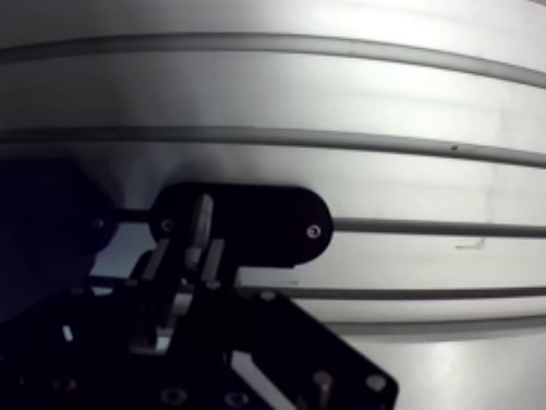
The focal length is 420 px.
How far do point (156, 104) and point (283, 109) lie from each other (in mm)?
68

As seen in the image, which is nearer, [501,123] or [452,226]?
[501,123]

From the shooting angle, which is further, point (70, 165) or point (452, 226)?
point (452, 226)

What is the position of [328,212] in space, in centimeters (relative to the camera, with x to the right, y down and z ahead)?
(3.0, 0.4, 22.8)

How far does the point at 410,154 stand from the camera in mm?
225

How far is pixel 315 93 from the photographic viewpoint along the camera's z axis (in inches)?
8.29

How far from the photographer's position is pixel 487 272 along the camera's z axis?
0.840 feet

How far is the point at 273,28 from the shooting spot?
19.6 centimetres

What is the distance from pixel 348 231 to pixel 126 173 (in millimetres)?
133

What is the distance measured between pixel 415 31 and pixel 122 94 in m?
0.159

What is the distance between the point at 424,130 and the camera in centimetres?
21.8

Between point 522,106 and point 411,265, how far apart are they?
12.2 centimetres

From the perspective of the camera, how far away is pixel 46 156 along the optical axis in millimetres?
222

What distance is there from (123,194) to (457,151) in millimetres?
197

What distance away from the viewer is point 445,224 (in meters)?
0.245

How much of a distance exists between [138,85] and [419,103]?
0.492 feet

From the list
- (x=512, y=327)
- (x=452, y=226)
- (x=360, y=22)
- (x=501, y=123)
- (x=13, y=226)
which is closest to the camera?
(x=13, y=226)

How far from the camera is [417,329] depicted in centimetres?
27.1

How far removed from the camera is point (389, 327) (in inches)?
10.67

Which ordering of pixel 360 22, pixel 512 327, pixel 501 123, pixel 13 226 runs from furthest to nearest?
pixel 512 327, pixel 501 123, pixel 360 22, pixel 13 226

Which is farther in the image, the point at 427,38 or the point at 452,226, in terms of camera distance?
the point at 452,226

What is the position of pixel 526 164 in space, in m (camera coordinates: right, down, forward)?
(0.161, -0.027, 0.229)

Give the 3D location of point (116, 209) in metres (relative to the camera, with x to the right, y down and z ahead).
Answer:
(-0.093, 0.003, 0.237)
